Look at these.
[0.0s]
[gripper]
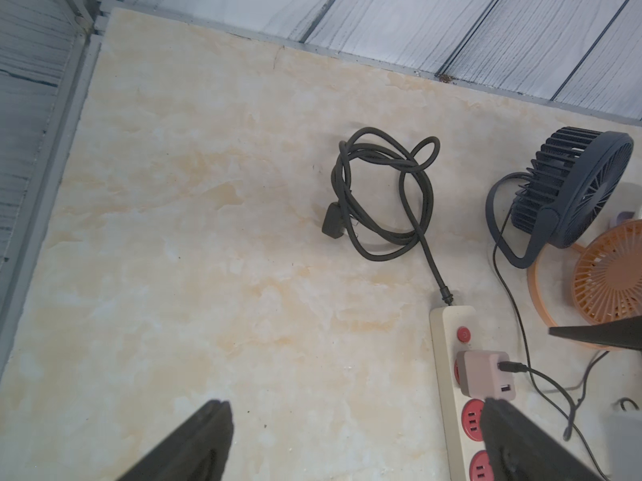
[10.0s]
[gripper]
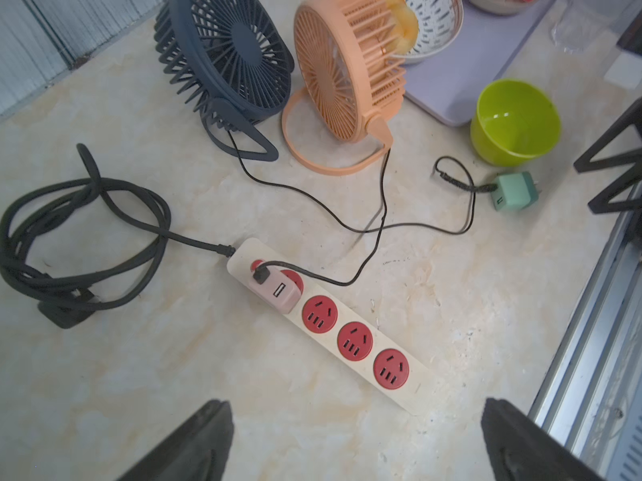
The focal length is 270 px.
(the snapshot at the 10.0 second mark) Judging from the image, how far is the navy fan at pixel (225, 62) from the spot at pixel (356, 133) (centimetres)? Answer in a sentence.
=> My estimate is 14.0 cm.
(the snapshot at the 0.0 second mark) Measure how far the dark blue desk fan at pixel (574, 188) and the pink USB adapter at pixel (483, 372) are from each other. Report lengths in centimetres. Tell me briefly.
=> Best guess: 19.6 cm.
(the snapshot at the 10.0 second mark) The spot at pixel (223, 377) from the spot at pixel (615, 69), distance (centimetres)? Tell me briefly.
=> Approximately 45.2 cm.
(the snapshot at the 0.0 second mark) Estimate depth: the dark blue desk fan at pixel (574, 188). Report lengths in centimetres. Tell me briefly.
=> Roughly 24.7 cm from the viewpoint.
